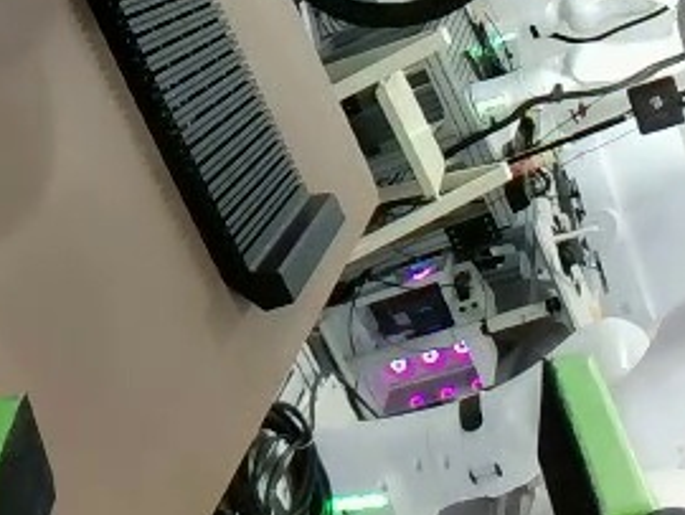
Please compare the spot at pixel column 475, row 361 and the spot at pixel column 455, row 249 and say which is nearer to the camera. Answer in JSON.
Answer: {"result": "spot at pixel column 475, row 361"}
From the spot at pixel column 455, row 249, how far is the spot at pixel column 554, row 247, in meters? Answer in JSON.
Answer: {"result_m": 0.36}
For this photo, is the spot at pixel column 128, row 498 or the spot at pixel column 607, row 59 closer to the camera? Answer in JSON.
Answer: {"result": "spot at pixel column 128, row 498"}
Let me know the depth of the spot at pixel column 143, row 277. Give it in meters. Answer in JSON.
Answer: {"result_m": 0.62}
Can you tell how far the spot at pixel column 554, row 247 is from the camera, in meters? Answer in JSON.
Answer: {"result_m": 2.98}
In this picture, how far from the camera is the spot at pixel column 133, row 229, in meters? Answer in JSON.
Answer: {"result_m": 0.63}
How far off is the spot at pixel column 607, row 59 from the spot at pixel column 128, row 498, in meters? Answer in JSON.
Answer: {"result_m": 2.68}
I want to know how far the spot at pixel column 475, row 361 is from the spot at pixel column 133, row 229. Give it in meters. Answer in JSON.
Answer: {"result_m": 2.21}
